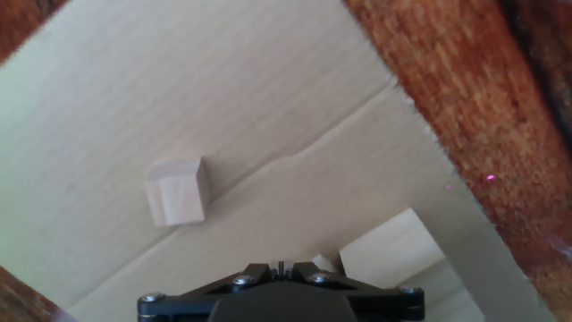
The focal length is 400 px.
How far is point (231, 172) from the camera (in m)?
0.27
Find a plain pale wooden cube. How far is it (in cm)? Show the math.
Pixel: (175, 182)
Edge pixels: (173, 161), (181, 223)
Size in pixels = sqrt((181 - 173)**2 + (223 - 161)**2) = 63 px
Actual size ~ 3.9 cm
Depth = focal length * actual size / size in pixels = 400 * 3.9 / 63 = 24.8 cm
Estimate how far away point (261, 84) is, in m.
0.25
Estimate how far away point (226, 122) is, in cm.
25.3
